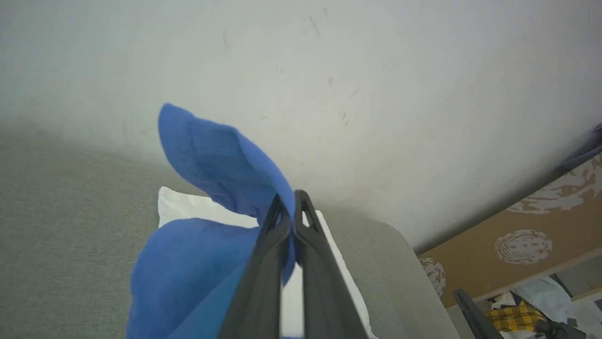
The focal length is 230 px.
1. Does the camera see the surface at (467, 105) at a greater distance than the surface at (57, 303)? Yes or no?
yes
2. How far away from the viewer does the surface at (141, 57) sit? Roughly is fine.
~15 inches
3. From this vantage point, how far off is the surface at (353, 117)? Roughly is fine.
~21 inches
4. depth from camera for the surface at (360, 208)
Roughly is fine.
~31 inches
